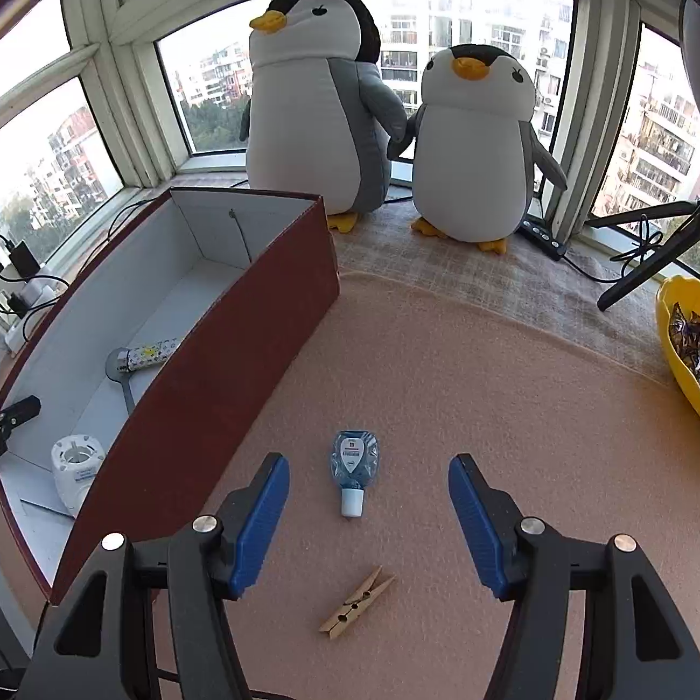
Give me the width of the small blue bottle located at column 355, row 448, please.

2.8 centimetres

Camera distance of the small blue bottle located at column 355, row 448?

20.5 centimetres

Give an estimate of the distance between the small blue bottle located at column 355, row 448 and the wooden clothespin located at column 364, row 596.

9.4 centimetres

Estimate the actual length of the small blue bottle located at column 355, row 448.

5.5 centimetres

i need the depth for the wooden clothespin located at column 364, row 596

16.5 centimetres

